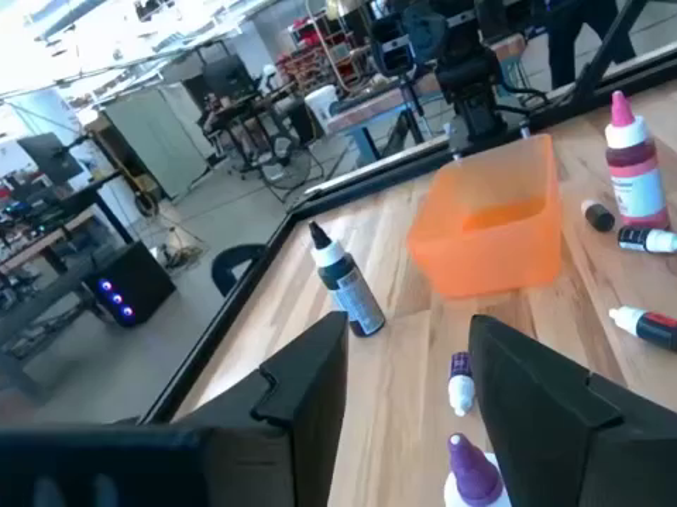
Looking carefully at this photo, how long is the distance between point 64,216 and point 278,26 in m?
2.849

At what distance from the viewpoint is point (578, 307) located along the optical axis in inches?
12.96

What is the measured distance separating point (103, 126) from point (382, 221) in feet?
16.148

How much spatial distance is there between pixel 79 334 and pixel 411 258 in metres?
4.040

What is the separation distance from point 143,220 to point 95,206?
1130 millimetres

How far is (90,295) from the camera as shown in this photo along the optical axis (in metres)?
3.680

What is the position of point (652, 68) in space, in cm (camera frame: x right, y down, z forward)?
(45.6, -27.0, 62.6)

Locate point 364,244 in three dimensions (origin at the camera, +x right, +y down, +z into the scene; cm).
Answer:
(3.7, -1.2, 62.2)

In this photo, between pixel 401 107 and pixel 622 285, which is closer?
pixel 622 285

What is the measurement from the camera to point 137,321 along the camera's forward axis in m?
3.440

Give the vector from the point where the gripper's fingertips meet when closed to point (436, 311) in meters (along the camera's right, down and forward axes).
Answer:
(0.071, 0.033, 0.304)

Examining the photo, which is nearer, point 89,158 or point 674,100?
point 674,100

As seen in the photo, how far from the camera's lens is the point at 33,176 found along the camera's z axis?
387.3 cm

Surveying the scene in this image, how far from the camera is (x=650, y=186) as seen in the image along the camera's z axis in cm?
31.7

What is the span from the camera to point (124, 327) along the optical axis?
352.6cm

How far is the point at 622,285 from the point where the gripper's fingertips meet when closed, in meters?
0.292

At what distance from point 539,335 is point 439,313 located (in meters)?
0.101

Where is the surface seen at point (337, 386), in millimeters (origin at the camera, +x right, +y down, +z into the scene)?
(0, 25, 87)

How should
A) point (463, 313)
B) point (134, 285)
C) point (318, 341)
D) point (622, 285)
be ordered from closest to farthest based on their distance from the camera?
1. point (318, 341)
2. point (622, 285)
3. point (463, 313)
4. point (134, 285)

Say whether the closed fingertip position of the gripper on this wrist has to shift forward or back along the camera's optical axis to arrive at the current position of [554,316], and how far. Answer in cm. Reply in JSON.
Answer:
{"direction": "forward", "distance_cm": 22.7}

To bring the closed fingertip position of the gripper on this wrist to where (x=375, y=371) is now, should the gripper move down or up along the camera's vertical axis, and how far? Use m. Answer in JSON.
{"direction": "down", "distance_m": 0.080}

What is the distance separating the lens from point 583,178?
1.584 ft

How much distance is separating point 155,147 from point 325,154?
1.776m

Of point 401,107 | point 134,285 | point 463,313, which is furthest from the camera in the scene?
point 134,285

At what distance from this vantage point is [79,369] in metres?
3.218

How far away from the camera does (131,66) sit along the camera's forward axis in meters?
5.000

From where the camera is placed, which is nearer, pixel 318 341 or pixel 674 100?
pixel 318 341
